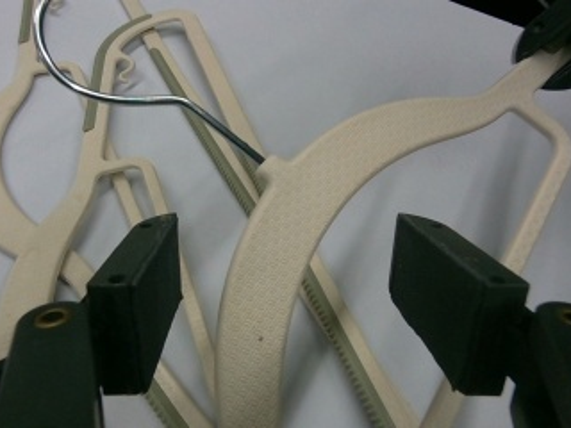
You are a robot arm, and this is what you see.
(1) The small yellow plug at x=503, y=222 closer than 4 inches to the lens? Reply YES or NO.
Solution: I can't tell, because I don't see any small yellow plug.
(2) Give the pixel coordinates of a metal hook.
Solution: x=109, y=95
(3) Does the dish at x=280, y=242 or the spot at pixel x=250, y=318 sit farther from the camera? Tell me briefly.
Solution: I don't see any dish in this image.
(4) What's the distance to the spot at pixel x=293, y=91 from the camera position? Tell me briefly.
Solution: The depth is 10.1 inches.
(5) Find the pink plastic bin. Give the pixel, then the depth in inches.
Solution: There isn't a pink plastic bin in this view.
